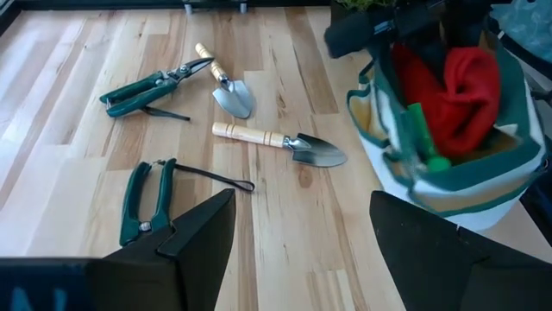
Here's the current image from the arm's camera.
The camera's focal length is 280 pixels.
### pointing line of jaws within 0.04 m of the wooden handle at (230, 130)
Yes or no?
no

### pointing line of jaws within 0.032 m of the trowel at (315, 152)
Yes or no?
no

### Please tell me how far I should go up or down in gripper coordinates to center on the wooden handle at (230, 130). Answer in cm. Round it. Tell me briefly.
The gripper should go 4 cm down.

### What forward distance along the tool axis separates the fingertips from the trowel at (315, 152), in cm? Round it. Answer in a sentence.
In the gripper's forward direction, the gap from the tips to the trowel at (315, 152) measures 24 cm.

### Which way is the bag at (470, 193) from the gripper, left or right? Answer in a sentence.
For alignment with the bag at (470, 193), the direction of travel is right.

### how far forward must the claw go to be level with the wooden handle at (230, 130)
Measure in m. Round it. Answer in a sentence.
The approach-axis offset between the TCP and the wooden handle at (230, 130) is 0.26 m.

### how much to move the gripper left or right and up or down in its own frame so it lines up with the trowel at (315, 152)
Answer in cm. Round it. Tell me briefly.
Move 4 cm right and 6 cm down.

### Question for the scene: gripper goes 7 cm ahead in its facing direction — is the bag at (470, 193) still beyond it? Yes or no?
yes

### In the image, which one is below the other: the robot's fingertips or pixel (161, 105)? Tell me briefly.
In the image, the robot's fingertips are below pixel (161, 105).

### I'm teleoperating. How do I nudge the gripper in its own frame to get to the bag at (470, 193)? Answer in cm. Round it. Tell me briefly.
Move 15 cm right, 5 cm down and 11 cm forward.

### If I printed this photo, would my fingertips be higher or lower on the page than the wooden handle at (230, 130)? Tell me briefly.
The fingertips are lower in the photo.

